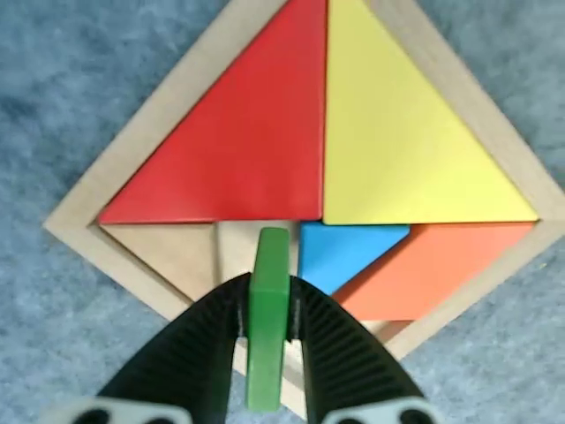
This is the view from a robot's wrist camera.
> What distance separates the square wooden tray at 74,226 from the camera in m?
0.12
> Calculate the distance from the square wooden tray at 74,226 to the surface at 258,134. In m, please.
0.06
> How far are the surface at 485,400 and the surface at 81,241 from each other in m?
0.16
